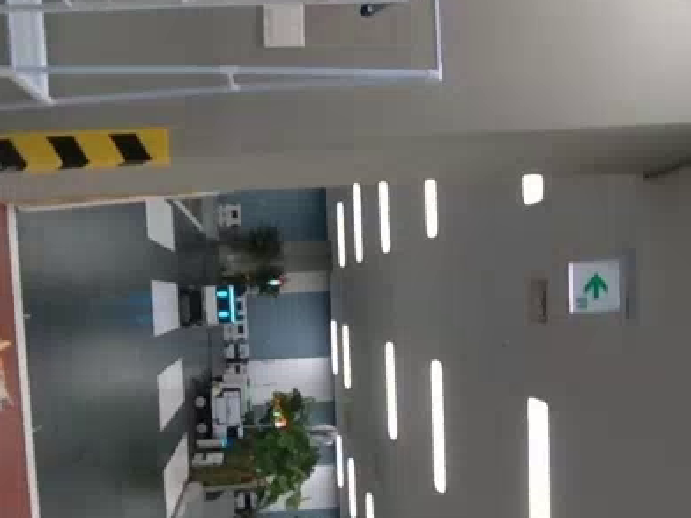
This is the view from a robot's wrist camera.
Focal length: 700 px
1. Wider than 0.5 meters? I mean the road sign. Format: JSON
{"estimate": false}
